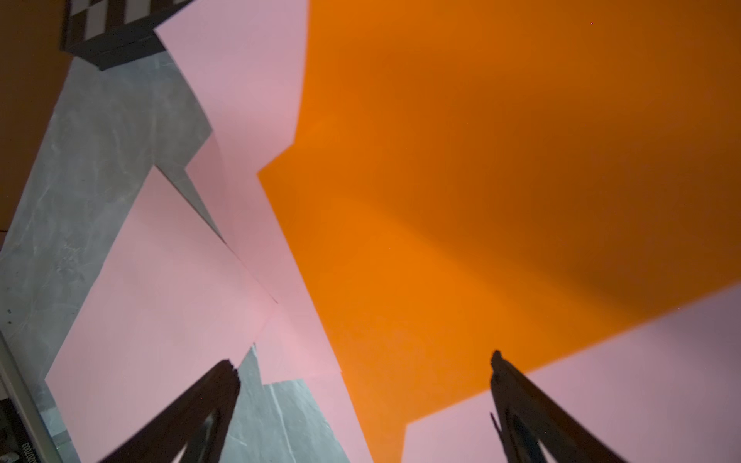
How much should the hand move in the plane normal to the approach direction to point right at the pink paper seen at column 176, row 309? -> left: 185 mm, down: 95 mm
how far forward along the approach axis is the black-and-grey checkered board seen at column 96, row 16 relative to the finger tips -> 280 mm
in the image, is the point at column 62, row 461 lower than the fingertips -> yes
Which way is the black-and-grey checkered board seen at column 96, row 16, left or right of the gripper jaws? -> left
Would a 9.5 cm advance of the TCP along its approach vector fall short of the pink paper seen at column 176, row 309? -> yes
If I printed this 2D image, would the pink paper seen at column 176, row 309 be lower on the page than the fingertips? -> no
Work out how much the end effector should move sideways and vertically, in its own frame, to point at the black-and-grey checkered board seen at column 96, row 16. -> left: 291 mm, up: 152 mm
